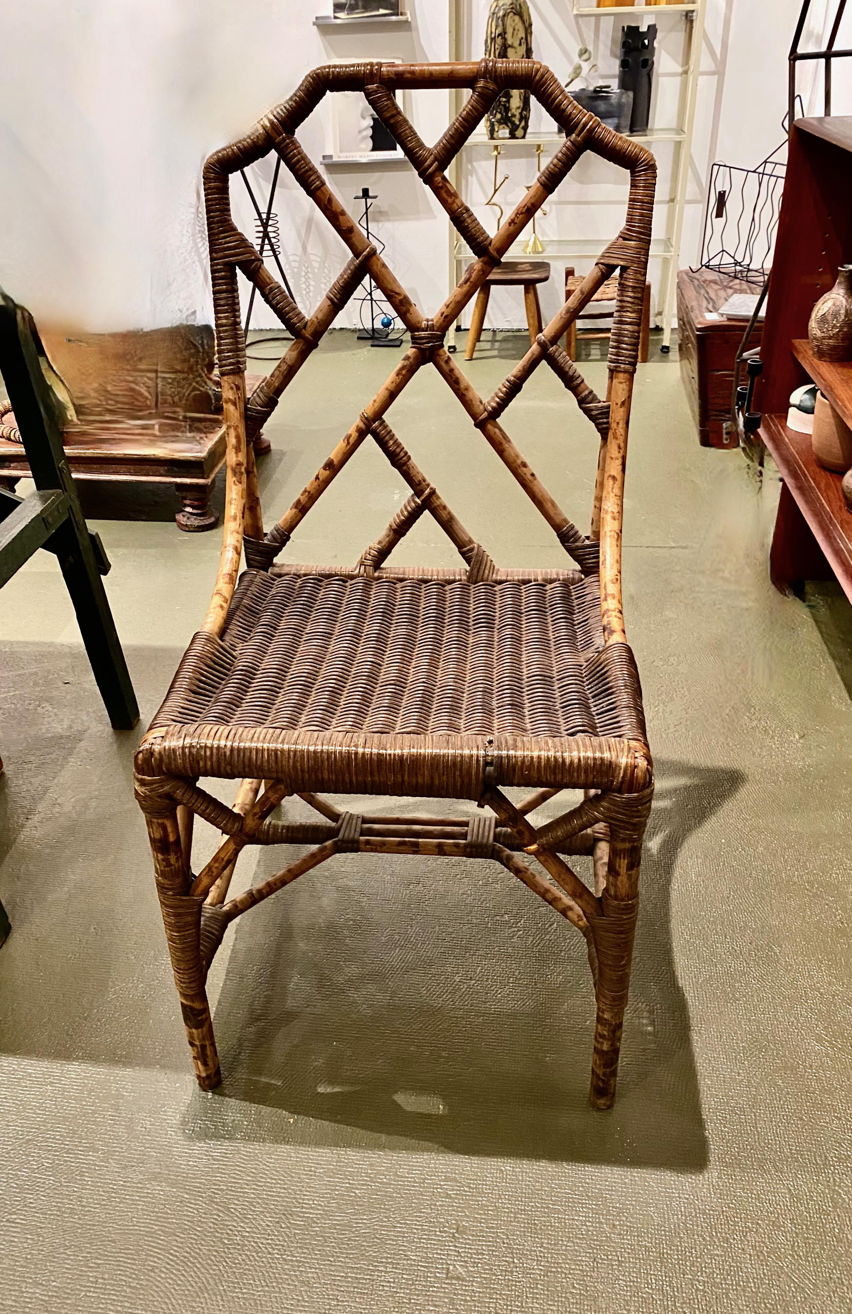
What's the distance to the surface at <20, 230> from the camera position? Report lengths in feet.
approximately 4.9 ft
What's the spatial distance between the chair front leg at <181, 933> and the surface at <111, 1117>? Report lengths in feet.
approximately 0.9 ft
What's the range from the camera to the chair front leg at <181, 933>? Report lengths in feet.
approximately 4.9 ft
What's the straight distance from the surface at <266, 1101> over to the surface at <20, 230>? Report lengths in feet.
approximately 3.4 ft
